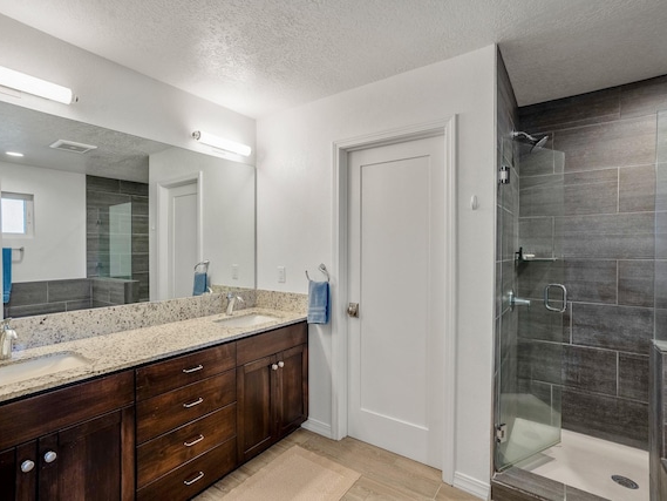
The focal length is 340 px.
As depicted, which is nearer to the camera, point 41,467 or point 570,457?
point 41,467

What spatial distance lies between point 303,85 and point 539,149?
1.80 metres

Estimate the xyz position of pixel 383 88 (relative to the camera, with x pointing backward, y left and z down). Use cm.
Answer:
(-233, -33, -109)

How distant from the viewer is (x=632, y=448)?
243 centimetres

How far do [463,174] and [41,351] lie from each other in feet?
8.02

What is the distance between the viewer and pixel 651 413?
1874 millimetres

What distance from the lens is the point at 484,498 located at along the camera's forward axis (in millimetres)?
1924

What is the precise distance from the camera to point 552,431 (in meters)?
2.49

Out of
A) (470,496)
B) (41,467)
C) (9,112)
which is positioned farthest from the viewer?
(470,496)

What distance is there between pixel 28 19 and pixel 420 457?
3.27 m

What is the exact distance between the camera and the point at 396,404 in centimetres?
238

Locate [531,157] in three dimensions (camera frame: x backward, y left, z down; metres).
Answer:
(-2.60, -1.46, -0.69)

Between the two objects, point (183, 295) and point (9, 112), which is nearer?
point (9, 112)

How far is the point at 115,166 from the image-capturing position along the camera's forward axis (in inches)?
83.9

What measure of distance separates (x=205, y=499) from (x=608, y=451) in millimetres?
2632

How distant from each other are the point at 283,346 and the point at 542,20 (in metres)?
2.38

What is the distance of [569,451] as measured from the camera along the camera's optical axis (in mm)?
2390

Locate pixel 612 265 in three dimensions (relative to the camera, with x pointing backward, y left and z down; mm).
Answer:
(-2518, -1973, 108)

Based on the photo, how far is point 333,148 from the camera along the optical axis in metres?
2.54

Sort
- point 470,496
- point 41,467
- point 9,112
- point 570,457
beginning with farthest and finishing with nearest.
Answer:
point 570,457 > point 470,496 > point 9,112 > point 41,467

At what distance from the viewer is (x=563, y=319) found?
2687mm

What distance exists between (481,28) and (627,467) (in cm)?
276

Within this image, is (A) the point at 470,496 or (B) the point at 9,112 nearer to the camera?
(B) the point at 9,112
